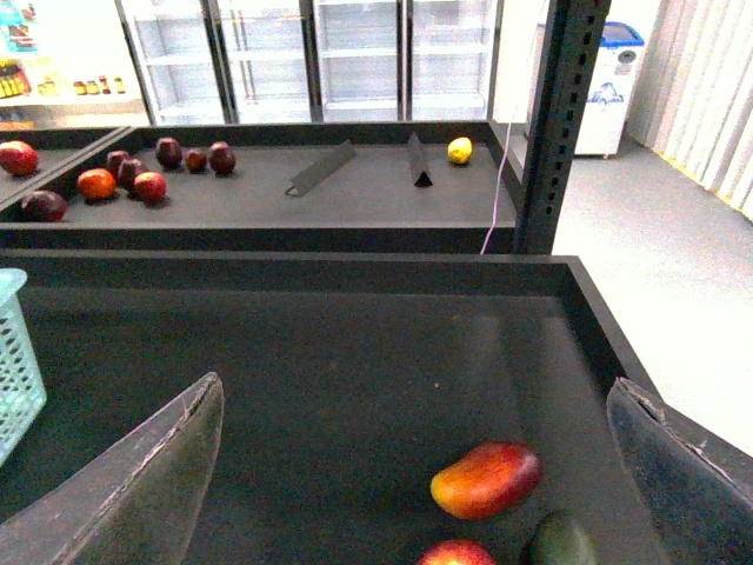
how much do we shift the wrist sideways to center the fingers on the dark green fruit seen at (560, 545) right 0.155 metres
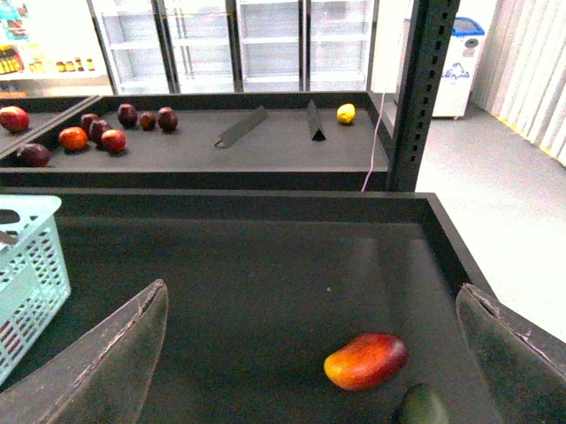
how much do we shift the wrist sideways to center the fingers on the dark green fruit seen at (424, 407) right 0.158 metres
